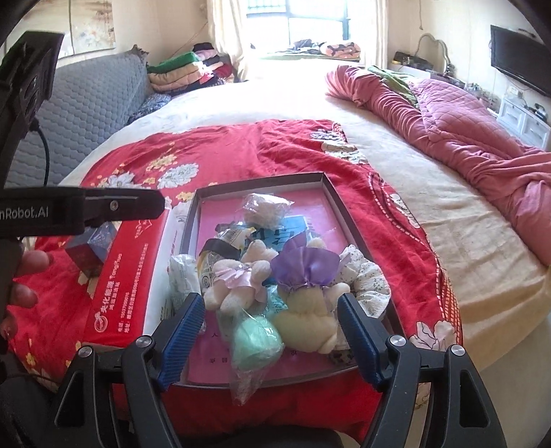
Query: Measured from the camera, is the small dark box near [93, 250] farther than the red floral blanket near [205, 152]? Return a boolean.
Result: false
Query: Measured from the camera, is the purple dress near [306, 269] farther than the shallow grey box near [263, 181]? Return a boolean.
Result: false
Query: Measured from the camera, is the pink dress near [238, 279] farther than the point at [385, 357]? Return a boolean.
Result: true
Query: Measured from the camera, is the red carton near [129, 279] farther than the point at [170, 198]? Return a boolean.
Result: false
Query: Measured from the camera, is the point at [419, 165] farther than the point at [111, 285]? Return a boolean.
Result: true
